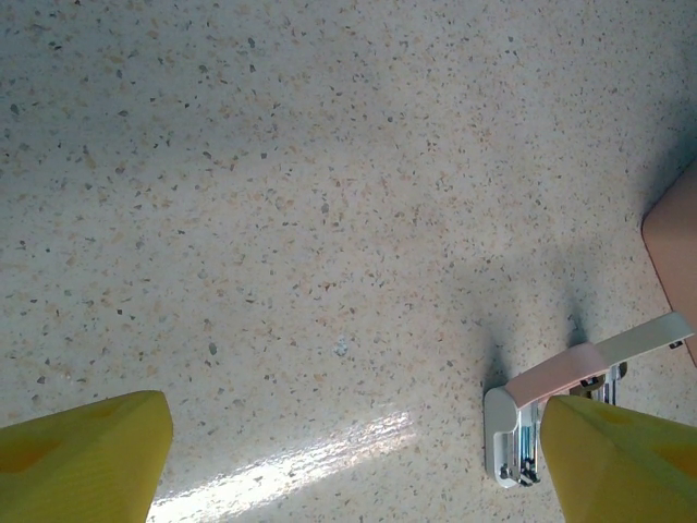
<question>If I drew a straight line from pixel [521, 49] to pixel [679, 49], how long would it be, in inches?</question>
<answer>7.4</answer>
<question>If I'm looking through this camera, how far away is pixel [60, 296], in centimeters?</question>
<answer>16.4</answer>
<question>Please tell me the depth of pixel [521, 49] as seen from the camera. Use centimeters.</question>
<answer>27.2</answer>
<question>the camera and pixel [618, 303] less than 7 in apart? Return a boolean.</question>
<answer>false</answer>
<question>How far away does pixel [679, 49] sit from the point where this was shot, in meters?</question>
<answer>0.353</answer>
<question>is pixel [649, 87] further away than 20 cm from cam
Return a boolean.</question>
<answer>true</answer>
